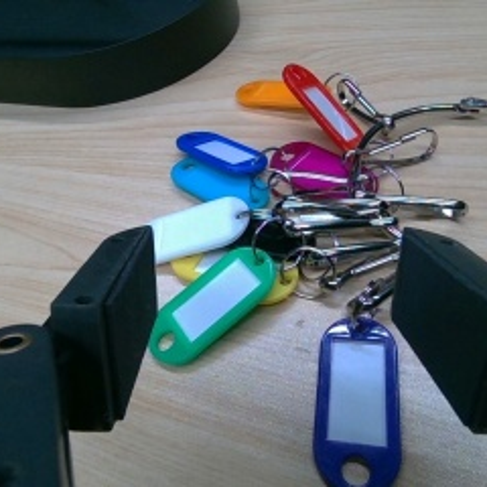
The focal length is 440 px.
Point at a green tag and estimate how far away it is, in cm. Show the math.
Location: (207, 309)
Endpoints: (153, 354), (269, 256)
Apparent size = sqrt((269 - 153)**2 + (354 - 256)**2) = 152 px
True size ~ 4.8 cm
Depth = focal length * true size / apparent size = 440 * 4.8 / 152 = 13.9 cm
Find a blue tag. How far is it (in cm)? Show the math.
Location: (358, 414)
Endpoints: (317, 402), (398, 402)
Apparent size = 398 - 317 = 81 px
True size ~ 2.1 cm
Depth = focal length * true size / apparent size = 440 * 2.1 / 81 = 11.4 cm
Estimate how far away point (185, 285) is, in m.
0.153
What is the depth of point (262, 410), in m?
0.122
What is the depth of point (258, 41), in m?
0.253
